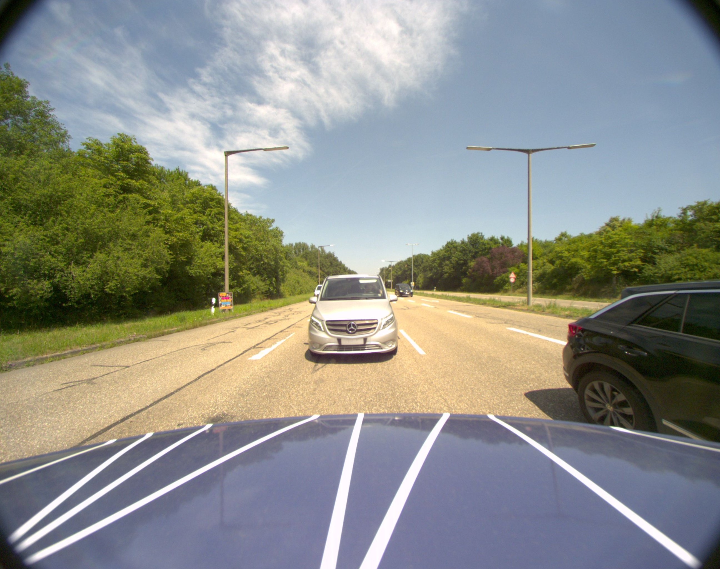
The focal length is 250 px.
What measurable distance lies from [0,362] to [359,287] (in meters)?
7.82

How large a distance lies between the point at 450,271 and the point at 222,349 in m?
61.1

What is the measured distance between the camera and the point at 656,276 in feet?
70.2

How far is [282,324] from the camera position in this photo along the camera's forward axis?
11323 millimetres

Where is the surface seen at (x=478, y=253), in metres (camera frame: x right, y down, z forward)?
(25.71, -7.46, 55.69)

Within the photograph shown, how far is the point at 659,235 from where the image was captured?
22682 millimetres

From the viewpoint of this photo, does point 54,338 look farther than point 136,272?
No

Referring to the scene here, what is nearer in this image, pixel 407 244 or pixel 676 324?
pixel 676 324

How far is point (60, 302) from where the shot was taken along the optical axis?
10993 mm

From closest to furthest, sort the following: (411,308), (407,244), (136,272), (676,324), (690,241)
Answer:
(676,324), (136,272), (411,308), (690,241), (407,244)

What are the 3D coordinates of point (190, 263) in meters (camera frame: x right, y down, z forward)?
(-10.34, -1.46, 15.29)

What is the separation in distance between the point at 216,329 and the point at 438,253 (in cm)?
7216

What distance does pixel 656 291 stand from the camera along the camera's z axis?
834 inches

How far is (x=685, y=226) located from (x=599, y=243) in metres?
7.61

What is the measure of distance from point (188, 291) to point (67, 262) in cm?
785

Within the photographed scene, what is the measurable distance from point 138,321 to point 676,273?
118 feet

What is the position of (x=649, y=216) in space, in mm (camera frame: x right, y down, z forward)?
(29900, -7365, 26225)

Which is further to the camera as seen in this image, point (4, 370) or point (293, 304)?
point (293, 304)

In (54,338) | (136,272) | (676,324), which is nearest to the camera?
(676,324)

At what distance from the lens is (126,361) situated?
19.5ft

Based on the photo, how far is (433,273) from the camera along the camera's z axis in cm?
7461

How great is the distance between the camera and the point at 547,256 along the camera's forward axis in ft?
127

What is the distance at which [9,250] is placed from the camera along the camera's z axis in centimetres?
768
